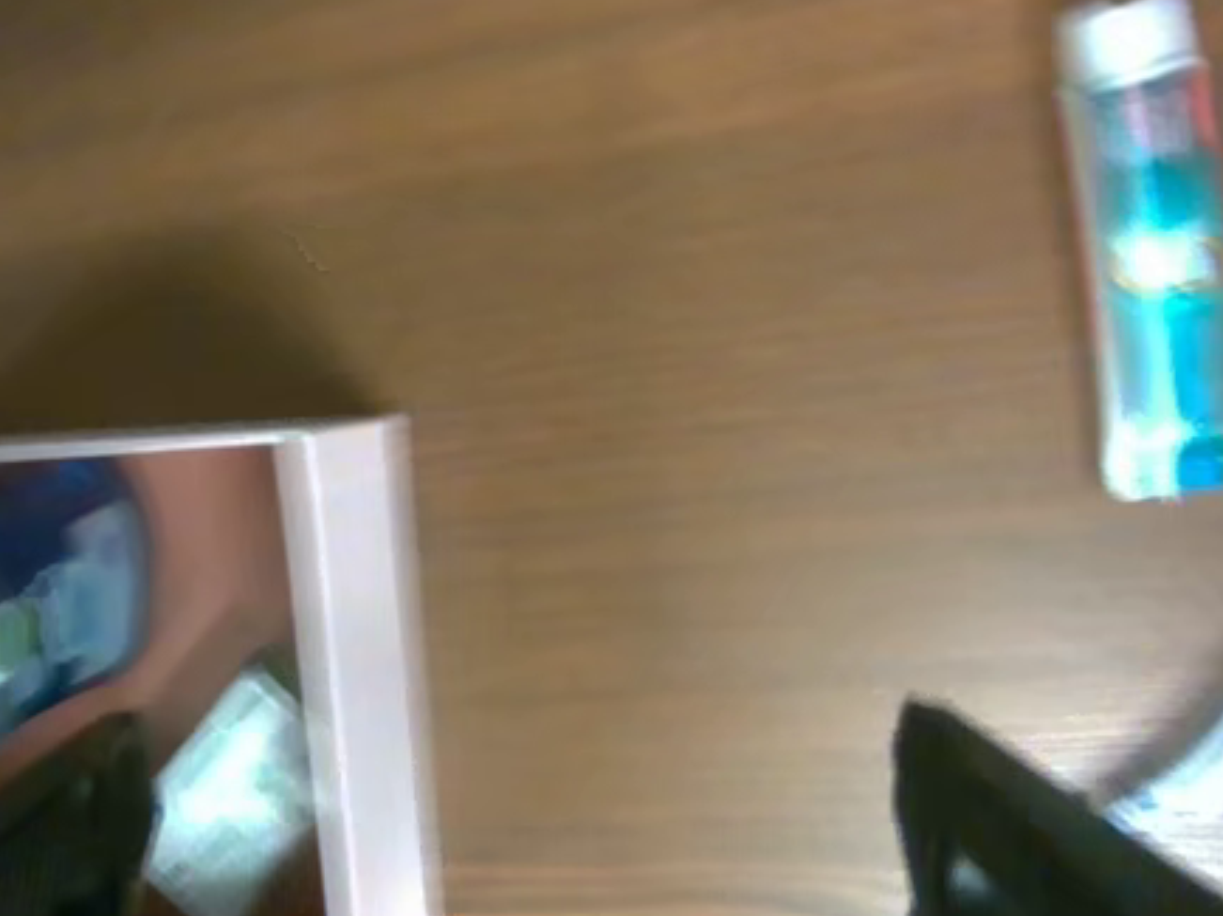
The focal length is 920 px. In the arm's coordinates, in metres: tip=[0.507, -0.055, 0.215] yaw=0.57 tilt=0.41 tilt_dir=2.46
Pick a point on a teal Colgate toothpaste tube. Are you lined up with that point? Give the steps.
Teal Colgate toothpaste tube: at (1182, 443)
Going straight down, the gripper lands at: (595, 503)
Offset right in the image ≈ 0.179 m
Offset up in the image ≈ 0.023 m
Image right, in the arm's axes = (cos(yaw), sin(yaw)) = (cos(0.57), sin(0.57)) = (0.842, 0.540)
Image up, in the arm's axes = (-sin(yaw), cos(yaw)) = (-0.540, 0.842)
Move = offset right × image right + offset up × image up = 0.179 × (0.842, 0.540) + 0.023 × (-0.540, 0.842) = (0.138, 0.116) m
New position = tip + move = (0.507, -0.055) + (0.138, 0.116) = (0.645, 0.061) m
Length of the move = √(0.138² + 0.116²) = 0.180 m
Lined up (within 0.02 m)? 0.180 ≥ 0.02, so no
